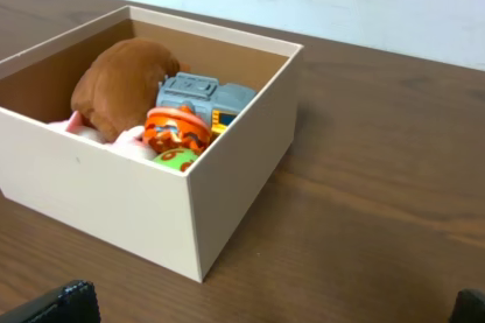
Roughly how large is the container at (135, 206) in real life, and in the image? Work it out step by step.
Real size ≈ 21.9 cm
Edges: (7, 57), (271, 173)
Size in pixels = √((271 - 7)² + (173 - 57)²) = 288 px
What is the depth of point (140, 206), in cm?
23.1
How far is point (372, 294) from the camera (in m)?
0.265
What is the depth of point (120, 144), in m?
0.299
